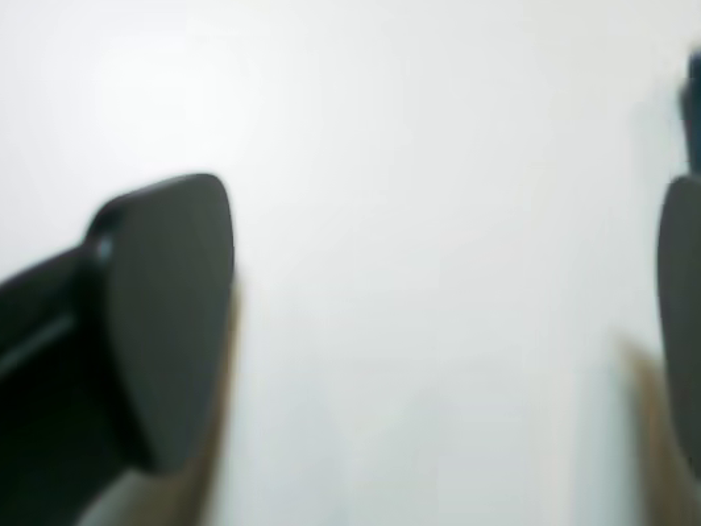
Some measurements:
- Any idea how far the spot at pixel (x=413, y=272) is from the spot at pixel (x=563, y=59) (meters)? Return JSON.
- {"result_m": 0.063}
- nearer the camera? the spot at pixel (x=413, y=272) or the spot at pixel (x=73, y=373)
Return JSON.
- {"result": "spot at pixel (x=73, y=373)"}
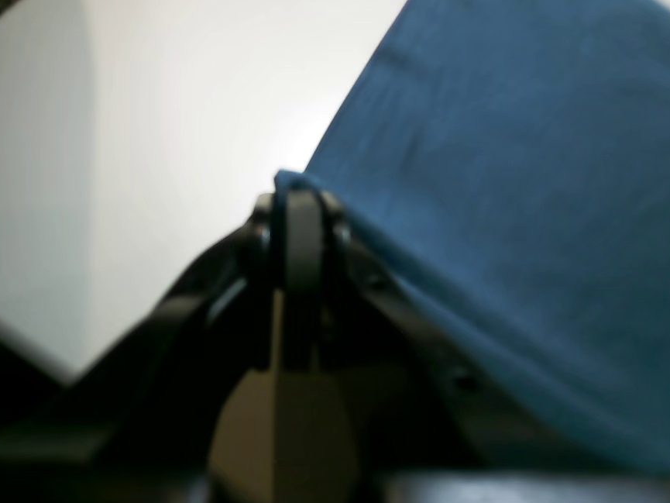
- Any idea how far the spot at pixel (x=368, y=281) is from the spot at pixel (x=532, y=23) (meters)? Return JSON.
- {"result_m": 0.344}
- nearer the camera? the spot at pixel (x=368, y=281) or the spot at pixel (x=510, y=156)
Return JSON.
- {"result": "spot at pixel (x=368, y=281)"}
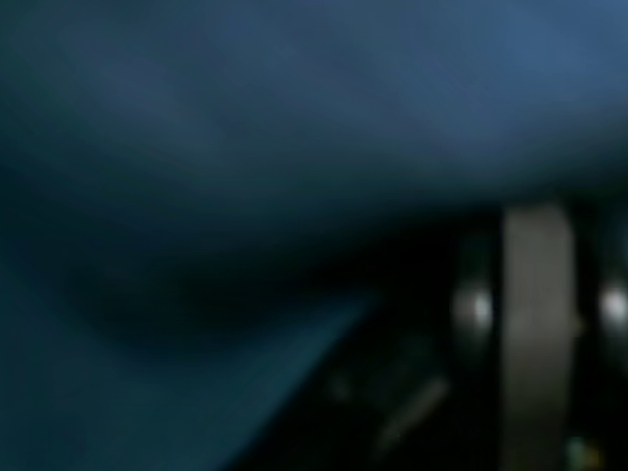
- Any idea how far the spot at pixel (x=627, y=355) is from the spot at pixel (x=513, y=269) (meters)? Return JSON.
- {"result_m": 0.017}
